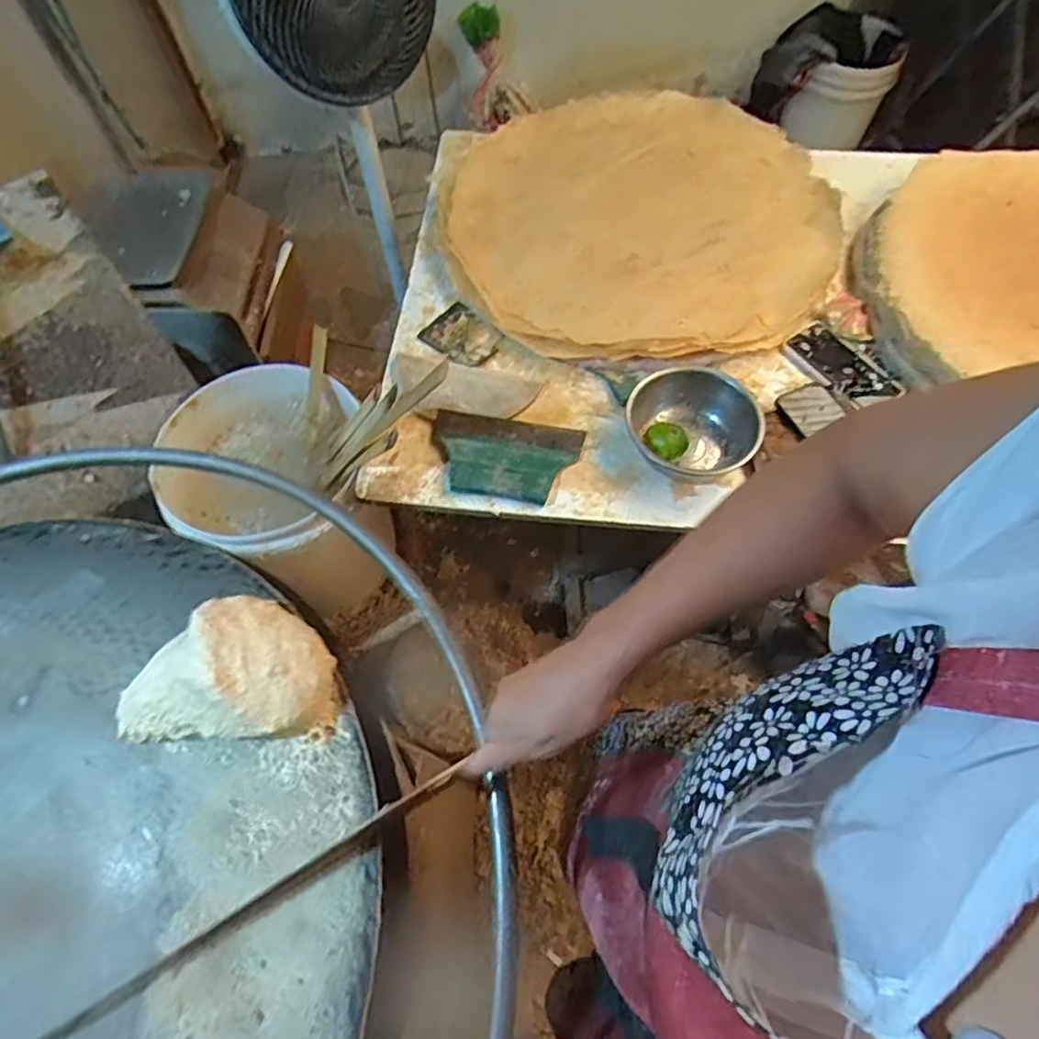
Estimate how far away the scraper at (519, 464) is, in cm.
82.1
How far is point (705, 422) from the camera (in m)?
0.778
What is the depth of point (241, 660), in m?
0.462
